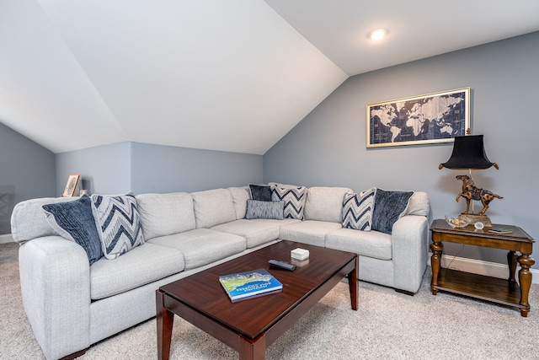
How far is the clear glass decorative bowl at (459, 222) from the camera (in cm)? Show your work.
Edge pixels: (446, 221), (470, 221)
Actual size across the line of sight ≈ 21.2 cm
Size in pixels = 470 - 446 = 24 px
Focal length ≈ 260 px
Distance from the camera = focal length · actual size / size in pixels = 260 · 21.2 / 24 = 229.7 cm
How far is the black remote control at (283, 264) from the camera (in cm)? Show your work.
Edge pixels: (268, 262), (296, 268)
Actual size across the line of sight ≈ 18.2 cm
Size in pixels = √((296 - 268)² + (268 - 262)²) = 29 px
Distance from the camera = focal length · actual size / size in pixels = 260 · 18.2 / 29 = 163.2 cm
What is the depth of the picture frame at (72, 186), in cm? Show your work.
Edge pixels: (76, 173), (67, 197)
Actual size across the line of sight ≈ 32.9 cm
Size in pixels = √((76 - 67)² + (197 - 173)²) = 26 px
Distance from the camera = focal length · actual size / size in pixels = 260 · 32.9 / 26 = 329.0 cm
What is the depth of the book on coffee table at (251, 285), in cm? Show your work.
Edge pixels: (224, 291), (277, 279)
Actual size across the line of sight ≈ 28.3 cm
Size in pixels = √((277 - 224)² + (291 - 279)²) = 54 px
Distance from the camera = focal length · actual size / size in pixels = 260 · 28.3 / 54 = 136.3 cm
